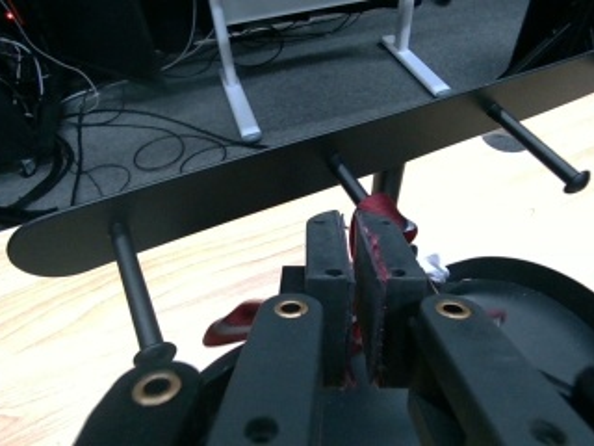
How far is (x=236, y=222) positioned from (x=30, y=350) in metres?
0.180

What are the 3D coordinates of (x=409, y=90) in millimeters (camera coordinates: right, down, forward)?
(440, -519, 1561)

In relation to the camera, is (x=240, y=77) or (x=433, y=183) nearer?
(x=433, y=183)

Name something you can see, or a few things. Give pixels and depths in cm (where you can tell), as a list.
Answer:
- black rack bar (286, 177): 12.4 cm
- white tag (433, 268)
- black oval tray (555, 307): 28.3 cm

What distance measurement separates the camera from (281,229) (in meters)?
0.351

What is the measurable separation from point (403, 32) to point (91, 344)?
170.0 cm

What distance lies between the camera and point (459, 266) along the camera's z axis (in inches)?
11.26

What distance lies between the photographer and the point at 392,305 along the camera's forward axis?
0.077m

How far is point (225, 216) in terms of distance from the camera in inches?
4.93

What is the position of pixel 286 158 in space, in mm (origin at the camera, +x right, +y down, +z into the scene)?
(-3, -19, 119)

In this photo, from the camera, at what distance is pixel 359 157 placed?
0.131 metres

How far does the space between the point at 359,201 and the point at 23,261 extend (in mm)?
87

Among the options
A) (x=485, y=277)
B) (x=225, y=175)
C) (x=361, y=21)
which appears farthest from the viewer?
(x=361, y=21)

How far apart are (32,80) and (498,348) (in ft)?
5.923

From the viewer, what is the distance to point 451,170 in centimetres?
38.1

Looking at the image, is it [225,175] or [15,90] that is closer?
[225,175]

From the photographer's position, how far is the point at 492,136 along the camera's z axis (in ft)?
1.336

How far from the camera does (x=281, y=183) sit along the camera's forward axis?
125mm
